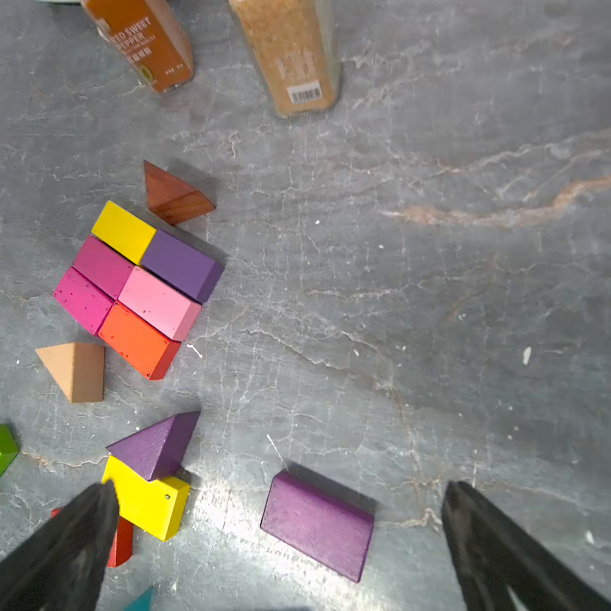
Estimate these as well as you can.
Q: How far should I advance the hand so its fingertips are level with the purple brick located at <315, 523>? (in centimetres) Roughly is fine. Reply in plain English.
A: Around 6 centimeters to go.
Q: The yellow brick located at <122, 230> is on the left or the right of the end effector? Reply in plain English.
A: Left!
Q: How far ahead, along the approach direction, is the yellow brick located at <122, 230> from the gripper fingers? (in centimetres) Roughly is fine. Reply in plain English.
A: Close to 21 centimeters.
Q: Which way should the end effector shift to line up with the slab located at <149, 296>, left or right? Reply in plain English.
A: Going by the photo, left.
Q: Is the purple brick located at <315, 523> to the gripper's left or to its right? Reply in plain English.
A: Right, as far as I can tell.
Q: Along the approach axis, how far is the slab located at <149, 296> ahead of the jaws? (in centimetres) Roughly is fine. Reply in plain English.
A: 17 centimeters ahead.
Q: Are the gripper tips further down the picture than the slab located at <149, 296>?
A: Yes.
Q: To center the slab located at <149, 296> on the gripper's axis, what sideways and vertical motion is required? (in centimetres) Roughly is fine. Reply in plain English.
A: You'd move 10 centimeters left and 2 centimeters down.
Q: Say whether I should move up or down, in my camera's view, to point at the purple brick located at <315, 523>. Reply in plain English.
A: Looks like down.
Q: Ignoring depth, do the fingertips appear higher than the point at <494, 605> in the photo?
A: Yes.
